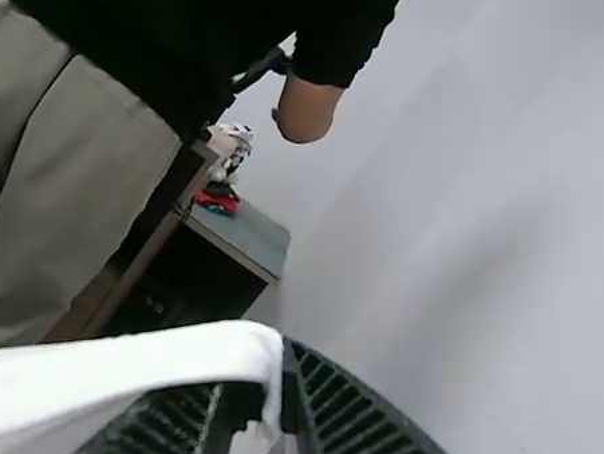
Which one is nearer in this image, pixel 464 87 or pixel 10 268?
pixel 10 268

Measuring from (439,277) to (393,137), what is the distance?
690 mm

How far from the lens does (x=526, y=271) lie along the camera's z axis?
2.244ft

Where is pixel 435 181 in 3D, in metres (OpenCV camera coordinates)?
(0.235, -0.080, 1.068)

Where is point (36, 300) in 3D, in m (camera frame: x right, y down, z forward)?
(-0.367, 0.102, 0.844)

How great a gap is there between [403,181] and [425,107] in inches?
9.94

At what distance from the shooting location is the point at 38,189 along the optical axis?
752 mm

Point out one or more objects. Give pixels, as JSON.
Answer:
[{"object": "white shirt", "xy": [46, 390]}]

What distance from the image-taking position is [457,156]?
41.31 inches

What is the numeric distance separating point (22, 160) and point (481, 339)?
578 millimetres

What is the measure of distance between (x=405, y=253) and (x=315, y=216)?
2.150 feet

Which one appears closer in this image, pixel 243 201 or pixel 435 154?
pixel 435 154

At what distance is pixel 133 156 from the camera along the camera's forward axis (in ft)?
2.532

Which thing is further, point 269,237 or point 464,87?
point 269,237

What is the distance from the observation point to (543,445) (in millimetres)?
510

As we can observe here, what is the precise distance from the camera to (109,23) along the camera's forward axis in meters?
0.704

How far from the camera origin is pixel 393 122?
1572 mm

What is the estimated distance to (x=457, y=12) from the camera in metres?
1.520
